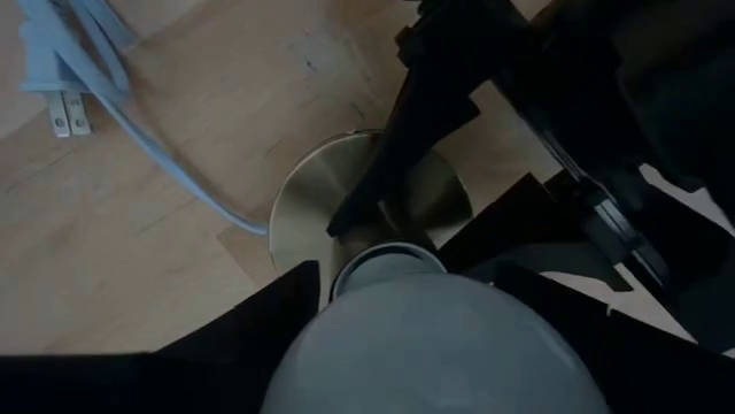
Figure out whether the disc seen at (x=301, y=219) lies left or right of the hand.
Left
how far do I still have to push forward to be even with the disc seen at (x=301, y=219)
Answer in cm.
6.1 cm
